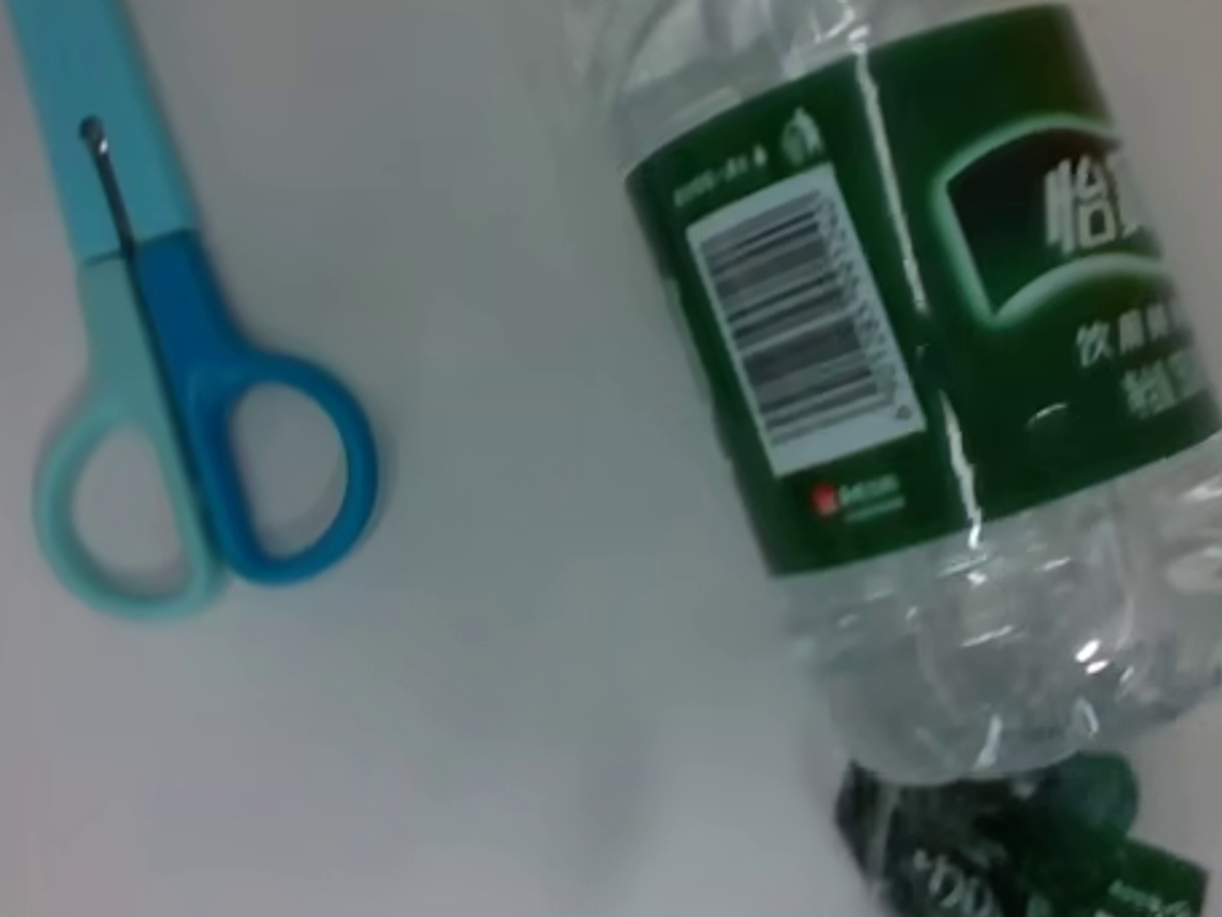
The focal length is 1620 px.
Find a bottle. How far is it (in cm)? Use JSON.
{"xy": [947, 309], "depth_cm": 17.7}
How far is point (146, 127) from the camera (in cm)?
23.9
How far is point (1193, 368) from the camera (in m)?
0.189
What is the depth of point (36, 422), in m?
0.246
